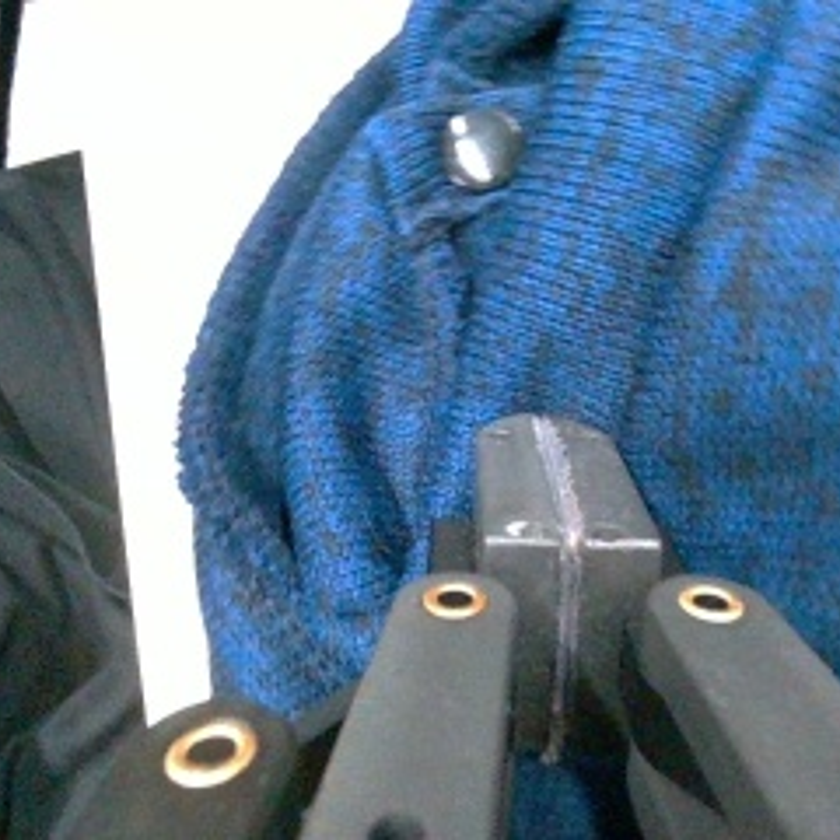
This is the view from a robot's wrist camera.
Let's figure out how wide the dark button near (x=484, y=148) is. I need it in centimeters. Just the number. 1.4
How far away from the viewer does the dark button near (x=484, y=148) sit, in centimeters? Just the number. 13.5
